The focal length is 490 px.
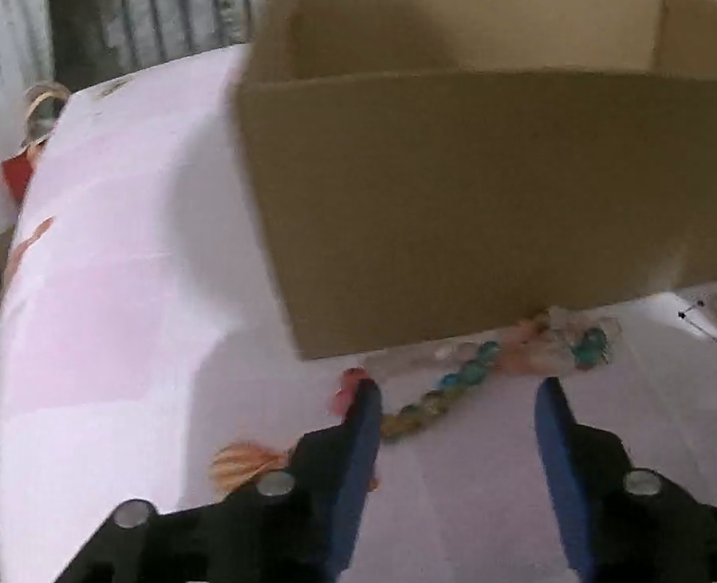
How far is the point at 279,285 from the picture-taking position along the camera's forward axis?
164mm

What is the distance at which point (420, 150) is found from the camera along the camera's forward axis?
132 millimetres

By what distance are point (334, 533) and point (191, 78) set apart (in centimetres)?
50.0

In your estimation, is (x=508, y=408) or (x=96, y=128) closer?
(x=508, y=408)

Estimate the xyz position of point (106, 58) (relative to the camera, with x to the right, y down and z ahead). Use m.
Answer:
(-1.264, -1.059, 1.934)

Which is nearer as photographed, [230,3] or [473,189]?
[473,189]

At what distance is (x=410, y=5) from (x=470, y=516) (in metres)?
0.302

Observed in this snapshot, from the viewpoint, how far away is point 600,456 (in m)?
0.081

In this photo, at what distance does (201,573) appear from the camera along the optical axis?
0.073m

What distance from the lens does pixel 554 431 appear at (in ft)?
0.319

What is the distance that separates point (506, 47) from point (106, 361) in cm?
32.5

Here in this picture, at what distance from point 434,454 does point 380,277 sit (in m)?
0.063

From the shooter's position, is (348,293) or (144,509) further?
(348,293)

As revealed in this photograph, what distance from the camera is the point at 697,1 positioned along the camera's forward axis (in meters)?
0.246

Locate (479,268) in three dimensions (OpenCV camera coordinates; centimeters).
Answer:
(4.2, -0.8, 16.7)

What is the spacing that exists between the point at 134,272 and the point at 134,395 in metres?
0.082

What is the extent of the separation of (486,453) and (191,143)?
30.6 centimetres

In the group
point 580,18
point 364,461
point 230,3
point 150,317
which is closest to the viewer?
point 364,461

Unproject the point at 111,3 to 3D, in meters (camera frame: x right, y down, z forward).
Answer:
(-1.249, -1.297, 1.813)

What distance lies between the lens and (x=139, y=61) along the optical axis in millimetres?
2039

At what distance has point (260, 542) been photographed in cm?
6.9

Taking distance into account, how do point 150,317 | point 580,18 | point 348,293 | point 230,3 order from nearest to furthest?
point 348,293 < point 150,317 < point 580,18 < point 230,3

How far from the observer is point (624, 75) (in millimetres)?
116
